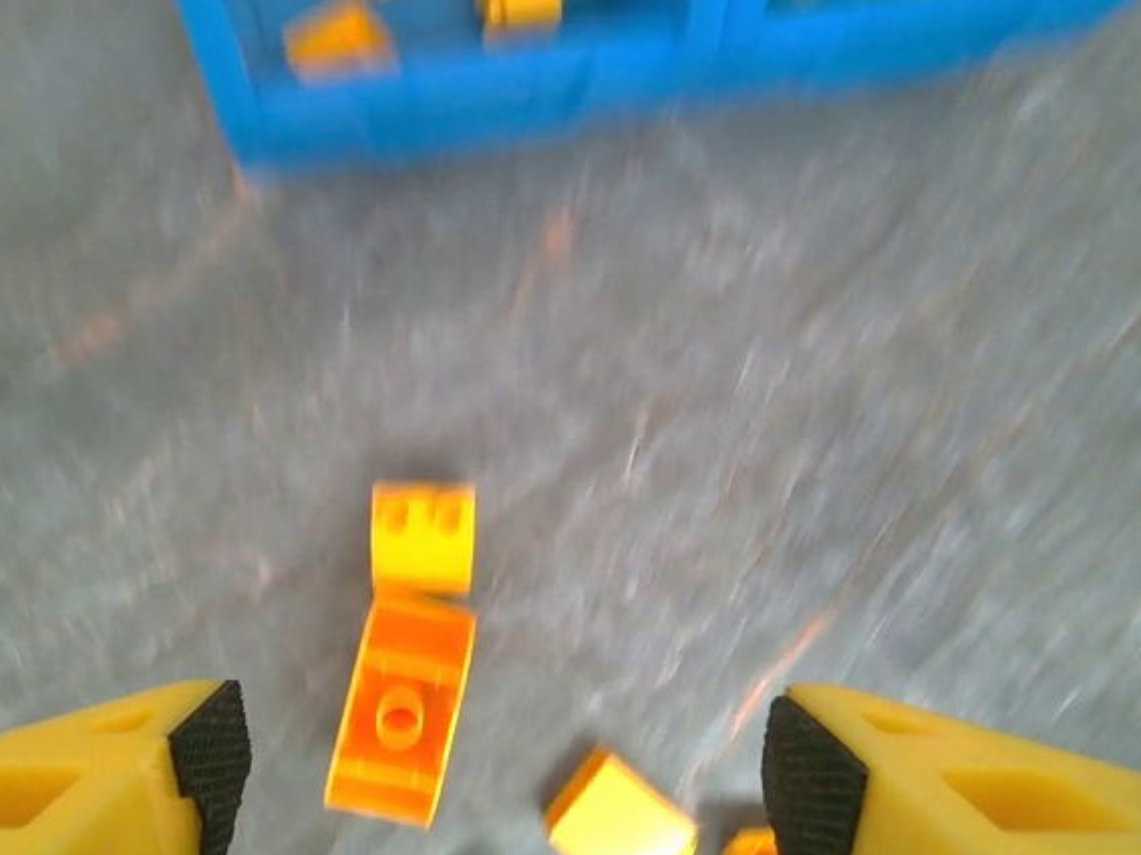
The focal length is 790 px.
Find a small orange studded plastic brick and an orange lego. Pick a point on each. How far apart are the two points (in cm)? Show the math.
Small orange studded plastic brick: at (610, 823), depth ~ 25.1 cm
Orange lego: at (387, 773), depth ~ 22.5 cm
Difference in the image plane ~ 7.3 cm
Depth difference = 25.1 - 22.5 = 2.6 cm
Straight-line distance = sqrt(difference in the image plane**2 + depth difference**2) = sqrt(7.3**2 + 2.6**2) = 7.7 cm
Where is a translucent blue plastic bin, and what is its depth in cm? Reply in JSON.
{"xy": [669, 19], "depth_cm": 24.1}
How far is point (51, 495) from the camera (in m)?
0.262
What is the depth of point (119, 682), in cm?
25.8
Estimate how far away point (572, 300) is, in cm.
28.7
